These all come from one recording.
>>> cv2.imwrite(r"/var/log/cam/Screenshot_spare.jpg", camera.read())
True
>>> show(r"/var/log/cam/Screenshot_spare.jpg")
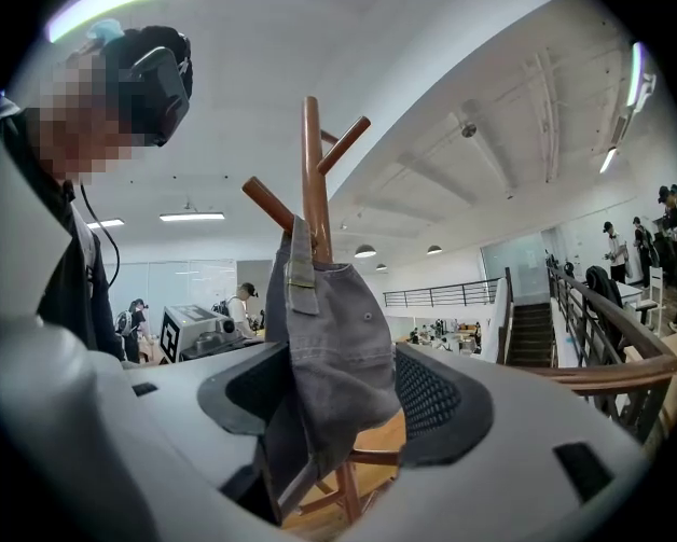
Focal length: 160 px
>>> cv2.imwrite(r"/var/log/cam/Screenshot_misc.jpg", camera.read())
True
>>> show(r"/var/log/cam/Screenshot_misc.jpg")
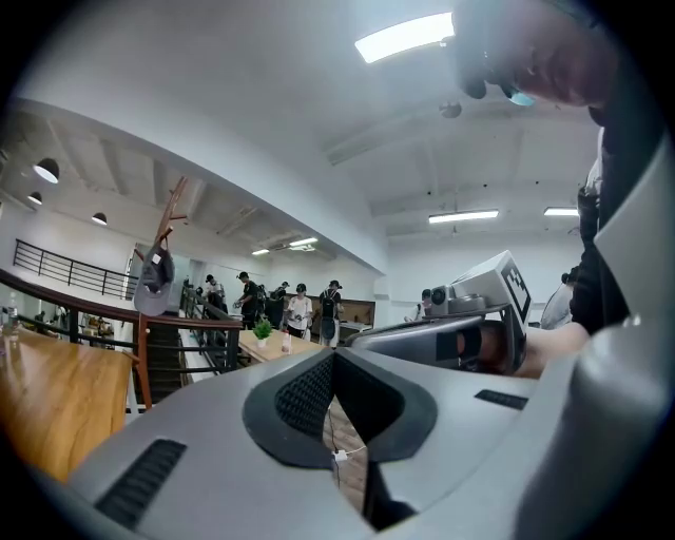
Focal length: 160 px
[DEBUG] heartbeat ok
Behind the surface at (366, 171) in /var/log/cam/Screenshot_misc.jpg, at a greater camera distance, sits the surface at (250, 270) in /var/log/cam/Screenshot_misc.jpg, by 3.0 m.
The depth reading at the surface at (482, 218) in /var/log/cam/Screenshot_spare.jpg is 3.8 m.
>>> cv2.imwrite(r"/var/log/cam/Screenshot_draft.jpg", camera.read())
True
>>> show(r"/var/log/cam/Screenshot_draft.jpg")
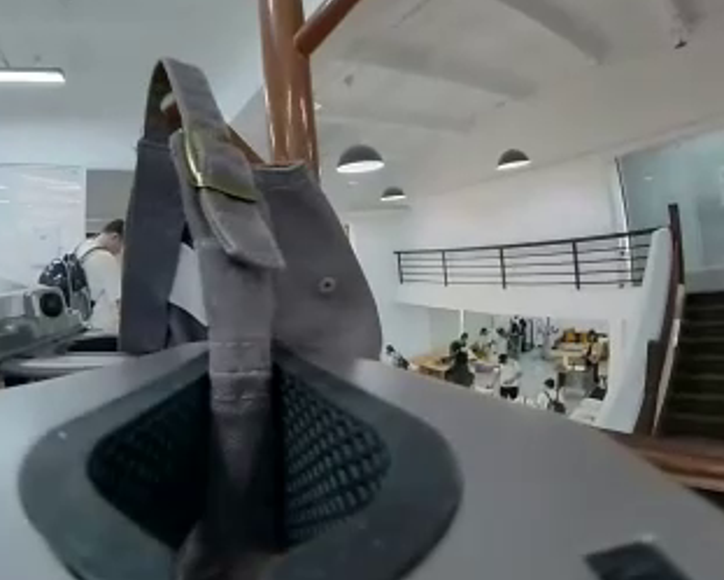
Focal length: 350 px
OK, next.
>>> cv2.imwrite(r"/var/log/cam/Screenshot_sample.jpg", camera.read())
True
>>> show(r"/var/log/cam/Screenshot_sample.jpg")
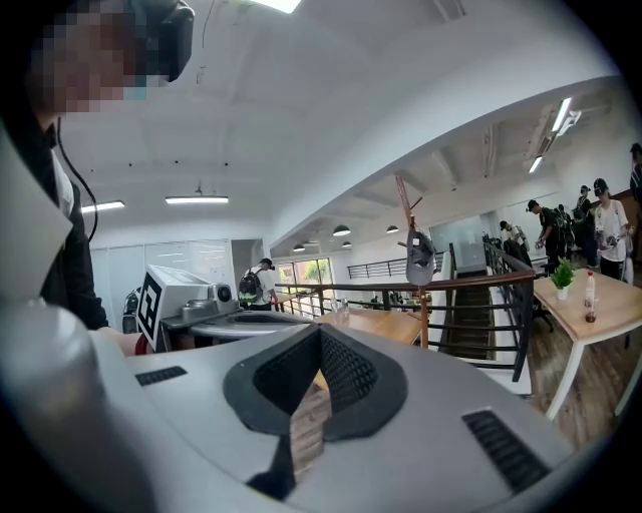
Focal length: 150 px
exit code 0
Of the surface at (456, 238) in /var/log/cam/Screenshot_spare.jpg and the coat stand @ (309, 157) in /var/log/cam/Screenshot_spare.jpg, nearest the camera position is the coat stand @ (309, 157) in /var/log/cam/Screenshot_spare.jpg.
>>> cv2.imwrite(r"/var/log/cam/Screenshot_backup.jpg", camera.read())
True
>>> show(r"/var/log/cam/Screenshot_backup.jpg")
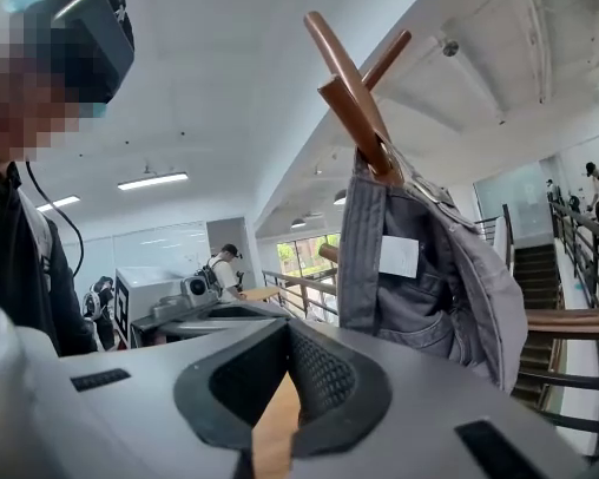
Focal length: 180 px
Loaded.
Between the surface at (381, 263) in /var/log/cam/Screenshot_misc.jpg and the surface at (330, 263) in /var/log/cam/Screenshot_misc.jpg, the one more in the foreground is the surface at (381, 263) in /var/log/cam/Screenshot_misc.jpg.
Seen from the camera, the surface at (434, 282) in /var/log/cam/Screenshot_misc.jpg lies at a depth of 3.4 m.
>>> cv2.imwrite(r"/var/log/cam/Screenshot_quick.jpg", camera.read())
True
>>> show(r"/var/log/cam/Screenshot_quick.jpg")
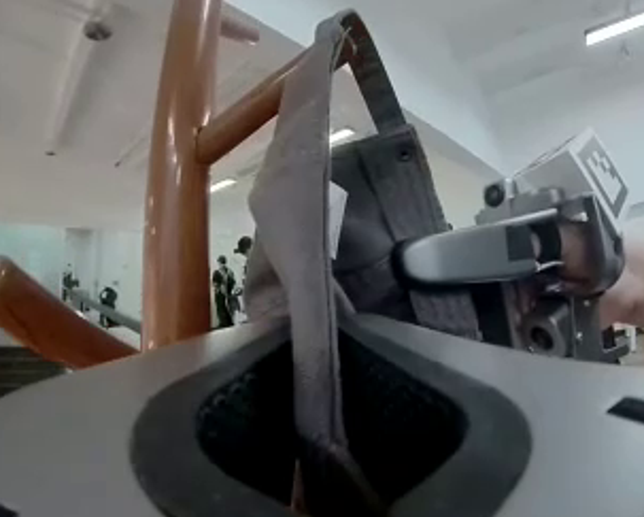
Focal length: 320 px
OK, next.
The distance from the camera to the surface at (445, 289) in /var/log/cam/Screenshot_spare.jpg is 5.1 m.
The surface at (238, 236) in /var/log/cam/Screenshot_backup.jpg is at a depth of 3.8 m.
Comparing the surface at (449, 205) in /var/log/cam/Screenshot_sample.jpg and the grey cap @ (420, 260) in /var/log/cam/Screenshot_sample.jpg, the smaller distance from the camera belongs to the grey cap @ (420, 260) in /var/log/cam/Screenshot_sample.jpg.
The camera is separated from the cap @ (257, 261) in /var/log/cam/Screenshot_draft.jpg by 0.1 m.
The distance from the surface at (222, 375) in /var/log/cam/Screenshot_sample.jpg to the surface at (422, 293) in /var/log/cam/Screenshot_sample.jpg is 0.9 m.
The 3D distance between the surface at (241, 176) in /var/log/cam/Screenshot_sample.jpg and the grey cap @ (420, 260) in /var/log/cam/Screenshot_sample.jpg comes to 3.9 m.
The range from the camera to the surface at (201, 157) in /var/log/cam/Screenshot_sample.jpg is 2.2 m.
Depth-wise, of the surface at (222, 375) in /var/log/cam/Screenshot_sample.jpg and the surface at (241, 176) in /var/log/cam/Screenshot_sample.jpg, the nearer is the surface at (222, 375) in /var/log/cam/Screenshot_sample.jpg.
